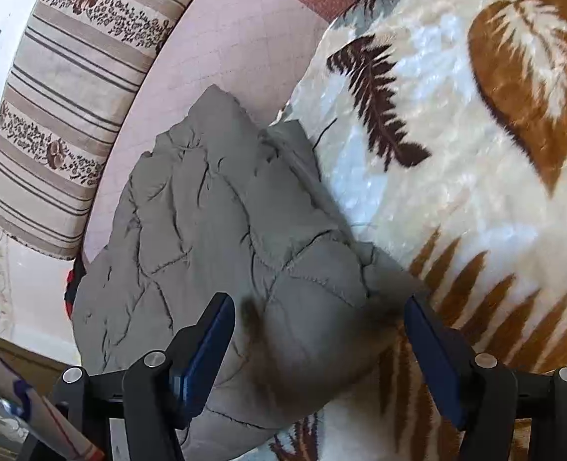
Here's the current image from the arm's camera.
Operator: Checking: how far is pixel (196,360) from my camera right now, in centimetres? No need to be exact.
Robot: 8 cm
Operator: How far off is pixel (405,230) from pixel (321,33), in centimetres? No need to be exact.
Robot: 33 cm
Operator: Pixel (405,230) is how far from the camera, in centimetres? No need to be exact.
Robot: 17 cm
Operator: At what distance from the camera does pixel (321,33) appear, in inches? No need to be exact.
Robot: 14 in
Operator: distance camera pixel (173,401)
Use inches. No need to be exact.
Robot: 3 in
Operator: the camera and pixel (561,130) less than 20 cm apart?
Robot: yes
